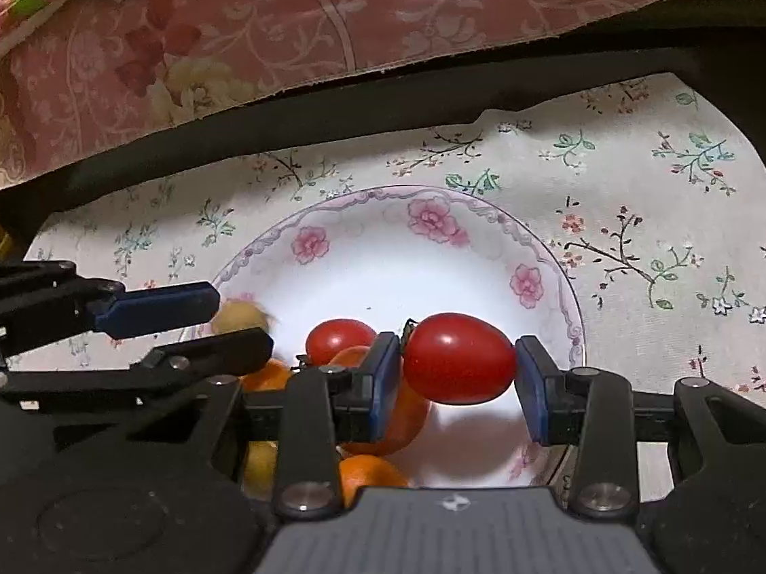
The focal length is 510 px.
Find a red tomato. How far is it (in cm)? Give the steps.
Pixel: (459, 359)
Opposite edges: (457, 404), (462, 314)
Size in the image = √((462 − 457)² + (404 − 314)²) = 90 px
Physical size ≈ 2.6 cm
Depth = focal length × physical size ÷ size in the image = 510 × 2.6 ÷ 90 = 14.7 cm
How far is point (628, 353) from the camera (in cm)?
19.4
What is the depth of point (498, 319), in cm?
21.1
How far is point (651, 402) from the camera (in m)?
0.10
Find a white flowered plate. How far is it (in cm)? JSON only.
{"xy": [384, 258], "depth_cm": 24.3}
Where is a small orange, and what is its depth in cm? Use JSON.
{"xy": [357, 469], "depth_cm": 14.9}
